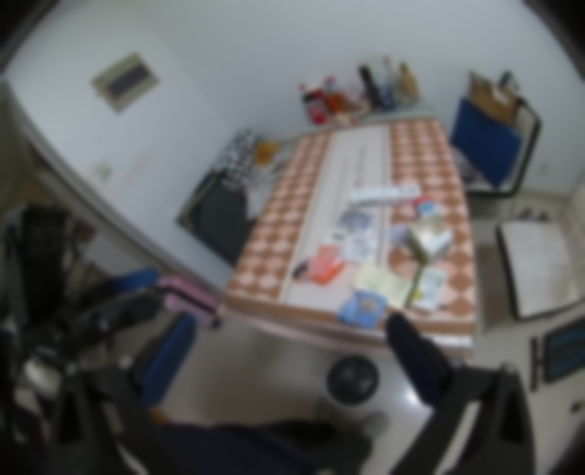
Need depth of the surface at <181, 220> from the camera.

I'd say 120.8 cm.

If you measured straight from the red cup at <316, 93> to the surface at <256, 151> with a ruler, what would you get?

About 58.3 cm apart.

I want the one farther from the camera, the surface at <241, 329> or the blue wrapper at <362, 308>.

The surface at <241, 329> is farther.

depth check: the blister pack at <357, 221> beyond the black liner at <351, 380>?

no

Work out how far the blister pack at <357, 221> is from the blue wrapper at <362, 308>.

My estimate is 24.9 cm.

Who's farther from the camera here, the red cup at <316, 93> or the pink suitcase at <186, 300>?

The pink suitcase, by depth.

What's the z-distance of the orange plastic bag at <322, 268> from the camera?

The camera is 54.3 cm from the orange plastic bag at <322, 268>.

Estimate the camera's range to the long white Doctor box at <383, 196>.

Somewhere near 58.5 cm.

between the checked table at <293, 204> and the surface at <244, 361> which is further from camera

I'd go with the surface at <244, 361>.

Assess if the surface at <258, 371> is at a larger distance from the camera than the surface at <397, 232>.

yes

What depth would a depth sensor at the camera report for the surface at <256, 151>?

Estimated at 140.4 cm.

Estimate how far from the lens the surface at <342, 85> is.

Close to 92.0 cm.

